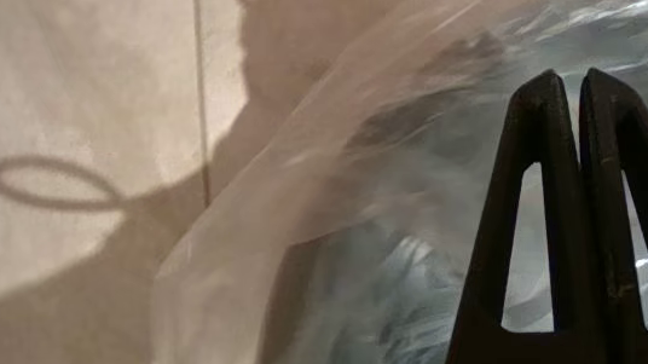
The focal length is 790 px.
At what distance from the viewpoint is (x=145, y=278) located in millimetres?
534

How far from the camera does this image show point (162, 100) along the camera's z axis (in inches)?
20.69

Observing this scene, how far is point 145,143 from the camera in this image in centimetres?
52.9

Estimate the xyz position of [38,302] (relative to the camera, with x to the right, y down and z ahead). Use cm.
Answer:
(-17.2, 7.4, 54.2)

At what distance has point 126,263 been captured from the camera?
21.05 inches

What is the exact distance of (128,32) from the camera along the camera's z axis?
52.6 centimetres

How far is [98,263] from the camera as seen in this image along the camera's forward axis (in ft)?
1.761

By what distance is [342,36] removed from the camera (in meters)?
0.509

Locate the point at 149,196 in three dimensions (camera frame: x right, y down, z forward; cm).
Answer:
(-10.6, 0.8, 53.0)

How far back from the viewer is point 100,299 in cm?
53.8

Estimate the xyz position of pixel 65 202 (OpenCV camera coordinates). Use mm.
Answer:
(-156, 11, 536)

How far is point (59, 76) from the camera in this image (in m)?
0.532
